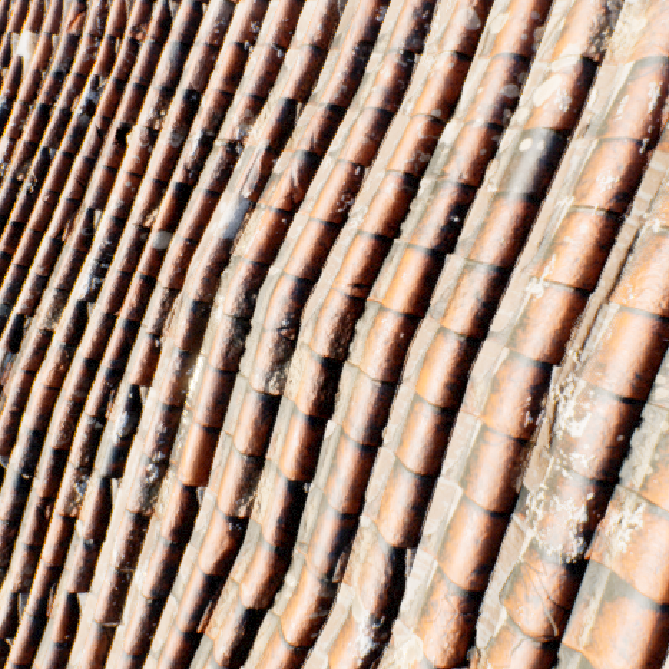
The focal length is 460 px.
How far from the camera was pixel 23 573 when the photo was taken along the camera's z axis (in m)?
2.09

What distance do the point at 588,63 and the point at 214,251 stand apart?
4.46 feet

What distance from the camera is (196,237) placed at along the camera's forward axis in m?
1.85

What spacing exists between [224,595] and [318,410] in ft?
2.50

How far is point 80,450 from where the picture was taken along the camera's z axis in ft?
6.44

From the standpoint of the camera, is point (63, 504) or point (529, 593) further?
point (63, 504)

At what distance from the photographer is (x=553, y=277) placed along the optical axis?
1.31 m

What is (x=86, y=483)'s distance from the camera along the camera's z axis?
1991 millimetres

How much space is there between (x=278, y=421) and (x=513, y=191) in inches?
42.1

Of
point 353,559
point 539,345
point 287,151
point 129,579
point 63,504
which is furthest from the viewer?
point 63,504

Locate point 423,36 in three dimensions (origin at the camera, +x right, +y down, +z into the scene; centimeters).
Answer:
(30, -104, 153)

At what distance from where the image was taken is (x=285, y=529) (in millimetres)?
1579

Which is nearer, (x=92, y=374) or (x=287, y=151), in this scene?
(x=287, y=151)

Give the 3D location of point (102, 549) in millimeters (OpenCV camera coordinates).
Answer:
(-980, 891, 1932)

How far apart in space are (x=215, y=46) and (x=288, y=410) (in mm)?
1613

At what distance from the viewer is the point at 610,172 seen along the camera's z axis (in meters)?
1.26

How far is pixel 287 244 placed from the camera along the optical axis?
170cm

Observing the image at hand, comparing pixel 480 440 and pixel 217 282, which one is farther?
pixel 217 282

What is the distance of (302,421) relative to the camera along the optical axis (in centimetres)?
156

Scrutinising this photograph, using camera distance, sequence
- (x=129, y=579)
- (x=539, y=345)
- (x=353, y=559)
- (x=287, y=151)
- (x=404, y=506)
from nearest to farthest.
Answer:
(x=539, y=345) → (x=404, y=506) → (x=353, y=559) → (x=287, y=151) → (x=129, y=579)

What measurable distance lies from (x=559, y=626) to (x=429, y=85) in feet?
5.26

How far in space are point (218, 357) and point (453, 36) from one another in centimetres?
137

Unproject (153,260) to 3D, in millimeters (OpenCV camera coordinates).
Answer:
(-790, -328, 1907)
